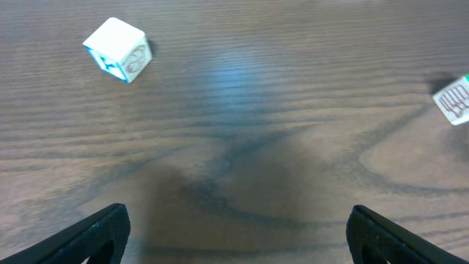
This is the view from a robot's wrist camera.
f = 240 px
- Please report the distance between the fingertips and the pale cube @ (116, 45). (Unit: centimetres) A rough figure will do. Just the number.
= 14
